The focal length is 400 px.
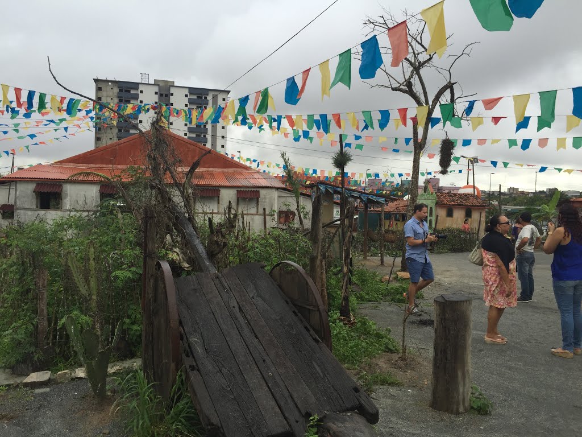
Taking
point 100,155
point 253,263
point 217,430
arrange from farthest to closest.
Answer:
point 100,155
point 253,263
point 217,430

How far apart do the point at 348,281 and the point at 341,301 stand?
0.30 m

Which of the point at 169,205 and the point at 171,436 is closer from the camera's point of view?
the point at 171,436

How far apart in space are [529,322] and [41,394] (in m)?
6.51

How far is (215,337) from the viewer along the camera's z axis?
10.1 ft

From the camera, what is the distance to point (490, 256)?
16.5 feet

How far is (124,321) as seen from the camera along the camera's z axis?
4801 mm

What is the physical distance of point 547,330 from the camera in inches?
227

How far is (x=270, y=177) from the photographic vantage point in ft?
74.5

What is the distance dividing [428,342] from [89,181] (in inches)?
738

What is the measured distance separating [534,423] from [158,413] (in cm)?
289

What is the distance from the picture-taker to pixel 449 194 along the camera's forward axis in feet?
101

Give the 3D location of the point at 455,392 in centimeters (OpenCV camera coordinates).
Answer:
(134, 141, 328)

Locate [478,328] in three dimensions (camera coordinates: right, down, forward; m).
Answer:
(2.70, 1.59, 5.81)

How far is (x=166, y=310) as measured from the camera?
2.90 metres

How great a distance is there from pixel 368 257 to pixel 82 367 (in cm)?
1273

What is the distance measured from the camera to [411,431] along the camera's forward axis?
305 cm

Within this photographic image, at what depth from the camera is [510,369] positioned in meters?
4.27

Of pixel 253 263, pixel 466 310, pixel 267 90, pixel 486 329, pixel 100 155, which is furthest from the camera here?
pixel 100 155

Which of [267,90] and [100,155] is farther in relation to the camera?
[100,155]

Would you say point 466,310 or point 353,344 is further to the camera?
point 353,344

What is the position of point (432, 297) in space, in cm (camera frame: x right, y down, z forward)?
(285, 159, 812)

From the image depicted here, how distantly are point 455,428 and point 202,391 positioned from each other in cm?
196
